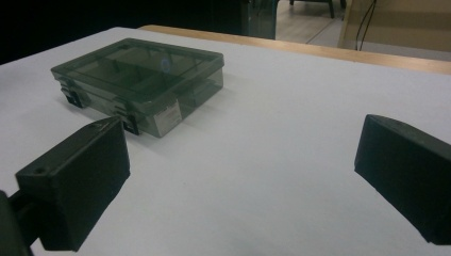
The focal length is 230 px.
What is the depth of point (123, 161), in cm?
8.5
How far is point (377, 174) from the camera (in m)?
0.077
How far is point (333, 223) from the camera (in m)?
0.160
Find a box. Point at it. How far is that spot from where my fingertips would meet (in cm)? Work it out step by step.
Where the fingertips would meet: pixel (243, 141), depth ≈ 11.2 cm
Box: pixel (145, 81), depth ≈ 26.1 cm
Forward = object depth − fingertip depth = 26.1 − 11.2 = 14.9 cm
Right of the fingertips ≈ -9.9 cm
Down from the fingertips ≈ -5.9 cm
Distance = √(forward² + right² + down²) = √(14.9² + (-9.9)² + (-5.9)²) = 18.8 cm
